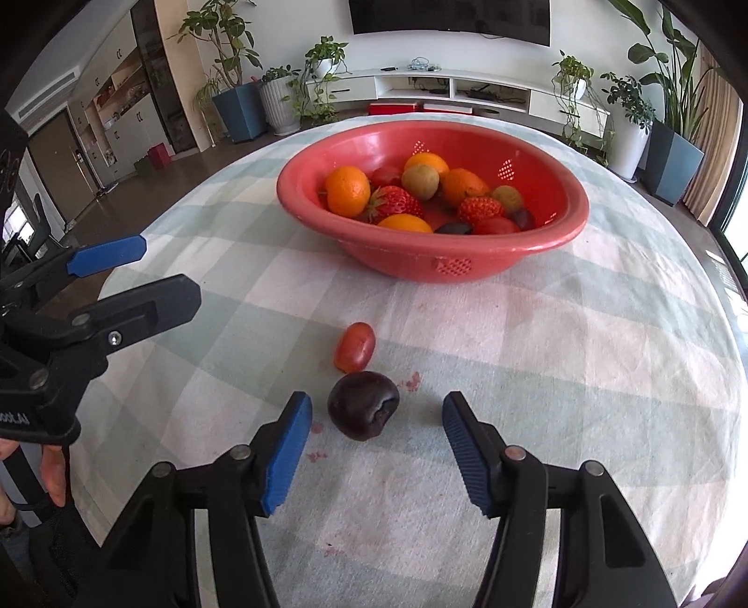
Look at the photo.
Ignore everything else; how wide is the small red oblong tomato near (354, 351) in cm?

Roughly 1.7 cm.

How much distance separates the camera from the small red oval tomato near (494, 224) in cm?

Roughly 14.4 cm.

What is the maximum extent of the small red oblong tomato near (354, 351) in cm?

Roughly 2.7 cm.

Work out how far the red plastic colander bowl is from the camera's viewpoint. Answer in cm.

Roughly 14.5 cm.

